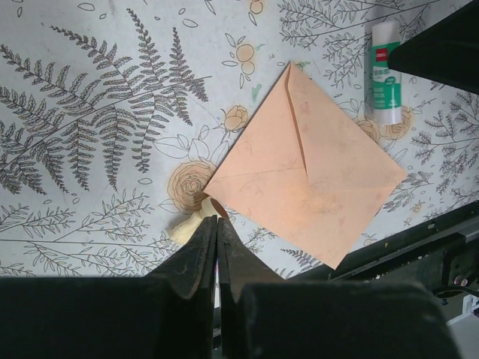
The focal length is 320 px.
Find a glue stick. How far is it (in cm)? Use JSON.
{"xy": [386, 78], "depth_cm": 24.5}
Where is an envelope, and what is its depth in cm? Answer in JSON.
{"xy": [307, 176], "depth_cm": 26.2}
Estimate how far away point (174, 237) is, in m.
0.234
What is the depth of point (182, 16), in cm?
19.8
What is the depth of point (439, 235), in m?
0.363
